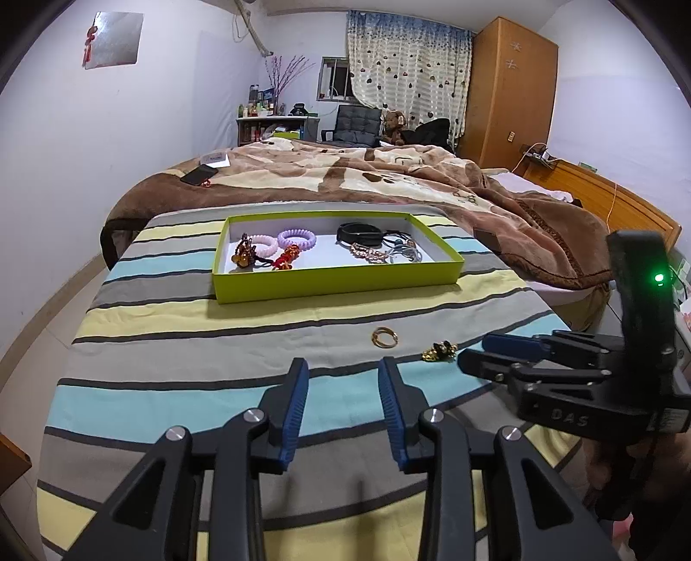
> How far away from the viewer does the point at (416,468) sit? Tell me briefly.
Looks like 6.7 cm.
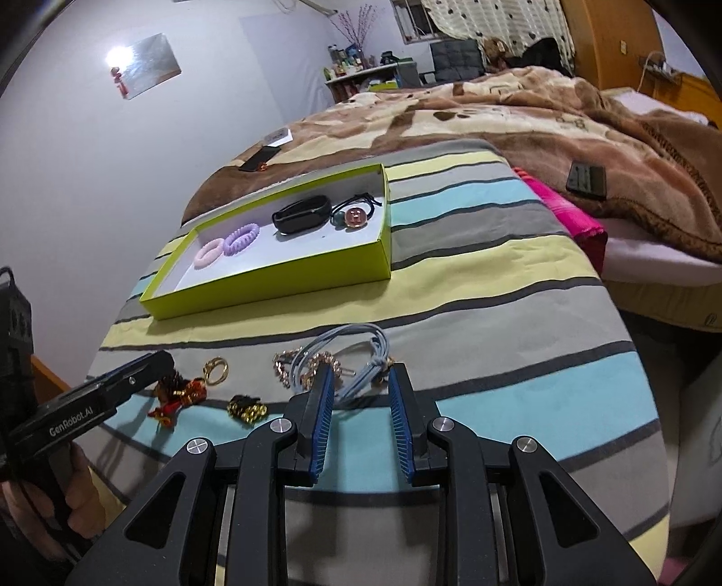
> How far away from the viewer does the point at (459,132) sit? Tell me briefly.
Looks like 56.2 cm.
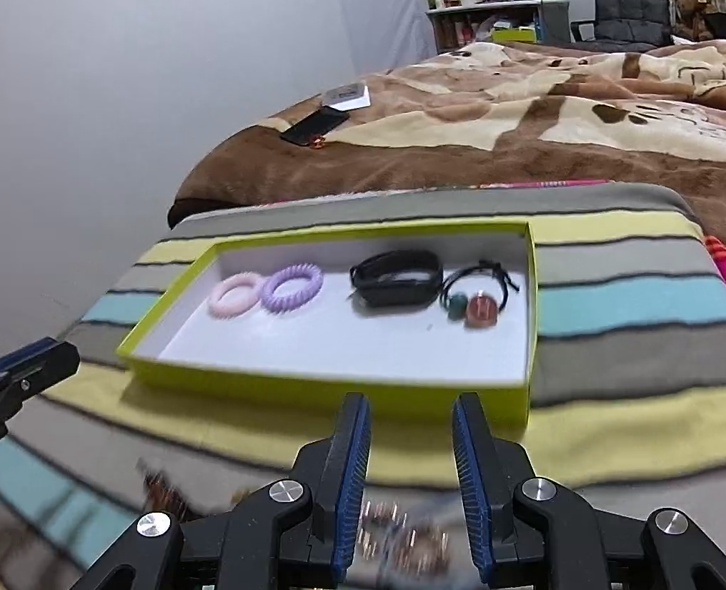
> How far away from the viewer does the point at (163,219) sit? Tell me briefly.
Looks like 154.5 cm.
